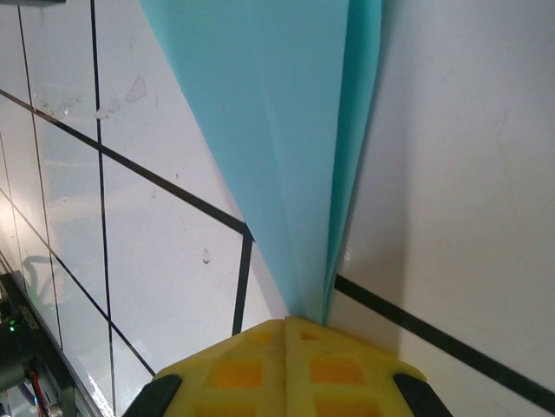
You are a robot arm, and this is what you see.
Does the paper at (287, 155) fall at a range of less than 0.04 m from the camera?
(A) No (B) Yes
A
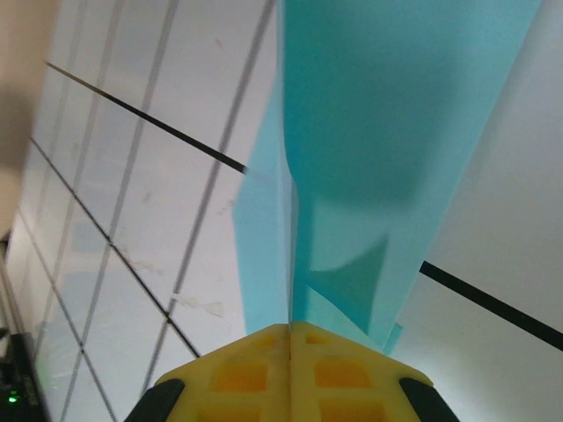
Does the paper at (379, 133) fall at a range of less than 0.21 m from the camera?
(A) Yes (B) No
A
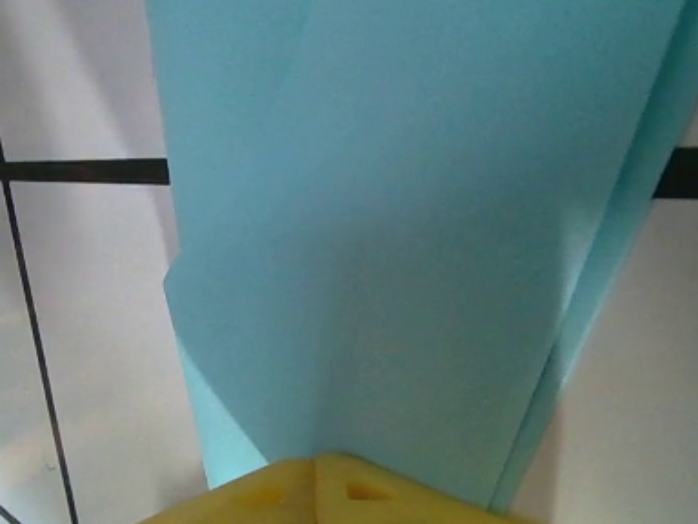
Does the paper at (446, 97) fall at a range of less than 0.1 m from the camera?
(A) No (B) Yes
B
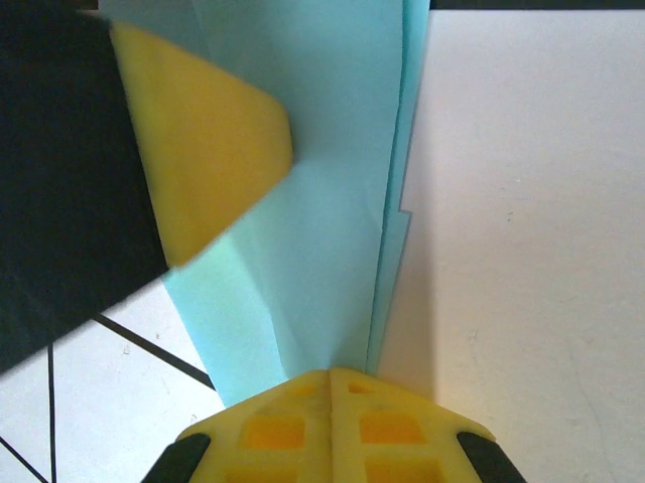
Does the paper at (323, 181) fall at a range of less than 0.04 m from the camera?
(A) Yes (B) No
B
